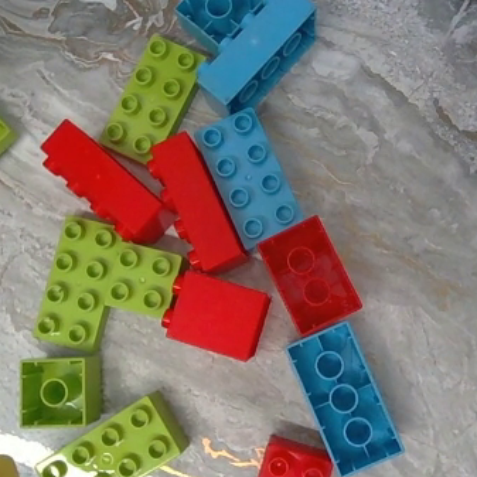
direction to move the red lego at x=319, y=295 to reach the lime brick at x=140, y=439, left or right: left
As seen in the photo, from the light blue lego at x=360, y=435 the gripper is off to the left.
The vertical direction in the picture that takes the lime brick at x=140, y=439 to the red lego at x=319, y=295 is up.
